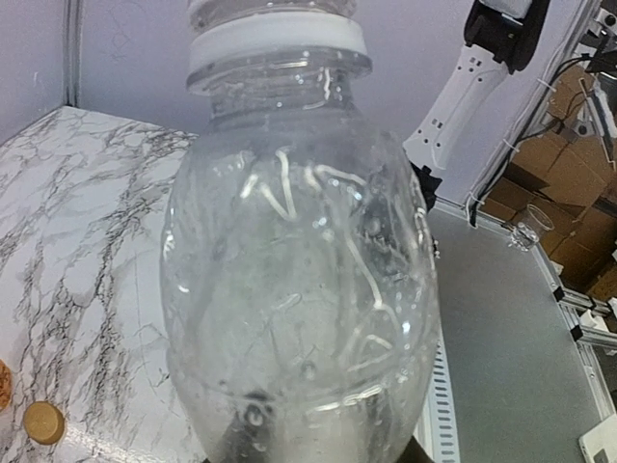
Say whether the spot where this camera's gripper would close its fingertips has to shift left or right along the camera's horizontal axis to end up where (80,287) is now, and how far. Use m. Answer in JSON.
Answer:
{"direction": "left", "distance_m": 0.265}

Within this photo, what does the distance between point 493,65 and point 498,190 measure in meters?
1.877

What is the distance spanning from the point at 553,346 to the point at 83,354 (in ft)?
2.347

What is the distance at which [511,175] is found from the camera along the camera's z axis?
182.6cm

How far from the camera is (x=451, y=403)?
0.341 m

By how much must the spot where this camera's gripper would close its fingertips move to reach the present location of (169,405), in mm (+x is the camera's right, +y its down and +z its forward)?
(-134, 101, 159)

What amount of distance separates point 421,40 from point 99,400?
71.6 cm

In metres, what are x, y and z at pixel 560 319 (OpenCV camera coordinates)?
(0.522, 0.173, 0.540)

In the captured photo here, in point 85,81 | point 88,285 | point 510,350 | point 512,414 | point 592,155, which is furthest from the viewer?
point 592,155

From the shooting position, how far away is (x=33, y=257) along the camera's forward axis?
29.9 centimetres

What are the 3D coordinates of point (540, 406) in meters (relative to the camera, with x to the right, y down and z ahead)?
(0.343, 0.256, 0.366)

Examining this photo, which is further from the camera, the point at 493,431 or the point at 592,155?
the point at 592,155

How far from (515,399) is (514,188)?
6.327 ft

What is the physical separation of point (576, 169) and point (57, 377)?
2.622 meters

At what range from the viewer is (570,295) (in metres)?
0.588

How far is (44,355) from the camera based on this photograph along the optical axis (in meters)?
0.232

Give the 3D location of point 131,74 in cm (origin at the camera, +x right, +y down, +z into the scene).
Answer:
(-40.4, -36.0, 58.0)

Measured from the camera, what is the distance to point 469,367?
1.283 ft

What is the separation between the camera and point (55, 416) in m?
0.192

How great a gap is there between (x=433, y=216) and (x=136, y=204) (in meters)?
0.558

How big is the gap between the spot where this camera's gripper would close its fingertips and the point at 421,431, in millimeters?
292

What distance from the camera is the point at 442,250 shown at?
0.572 metres

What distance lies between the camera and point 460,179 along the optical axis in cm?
69.0

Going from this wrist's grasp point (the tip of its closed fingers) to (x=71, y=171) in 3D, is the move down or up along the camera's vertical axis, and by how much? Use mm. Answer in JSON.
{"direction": "up", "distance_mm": 162}

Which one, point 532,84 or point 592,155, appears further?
point 592,155

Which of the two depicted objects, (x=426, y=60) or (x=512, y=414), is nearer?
(x=512, y=414)

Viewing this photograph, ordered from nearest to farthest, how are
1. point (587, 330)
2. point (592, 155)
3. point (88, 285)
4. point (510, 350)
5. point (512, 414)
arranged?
point (88, 285) → point (512, 414) → point (510, 350) → point (587, 330) → point (592, 155)
